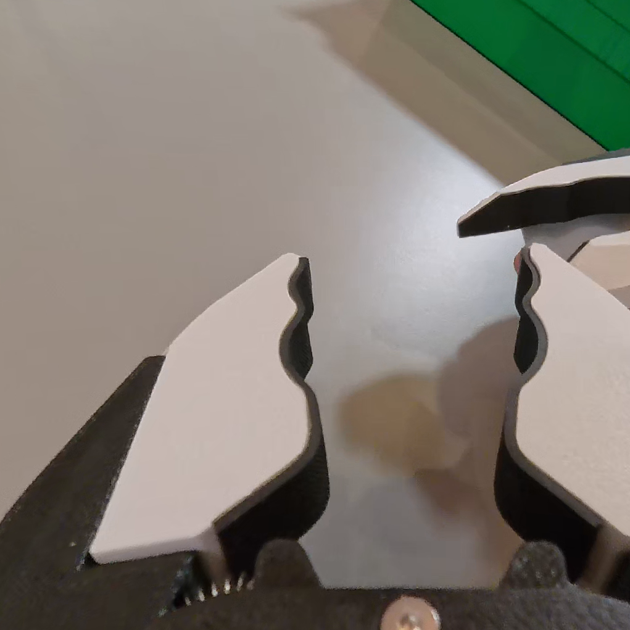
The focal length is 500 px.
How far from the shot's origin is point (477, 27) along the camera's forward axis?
36.7 centimetres

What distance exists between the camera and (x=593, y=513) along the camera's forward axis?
0.059m

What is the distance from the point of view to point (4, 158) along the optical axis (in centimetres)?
21.6

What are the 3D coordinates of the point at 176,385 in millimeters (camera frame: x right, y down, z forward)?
(-21, 11, 92)

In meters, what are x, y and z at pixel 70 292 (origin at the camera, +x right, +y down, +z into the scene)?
(-0.078, -0.009, 0.191)

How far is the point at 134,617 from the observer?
62 millimetres

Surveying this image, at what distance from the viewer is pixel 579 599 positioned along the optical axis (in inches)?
1.91

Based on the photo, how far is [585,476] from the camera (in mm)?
63

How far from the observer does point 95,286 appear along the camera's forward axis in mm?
194

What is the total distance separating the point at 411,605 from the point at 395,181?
0.239m

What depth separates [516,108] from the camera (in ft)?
1.137

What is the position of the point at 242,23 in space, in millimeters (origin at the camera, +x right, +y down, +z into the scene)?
(-39, -180, 312)

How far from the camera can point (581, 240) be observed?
191mm
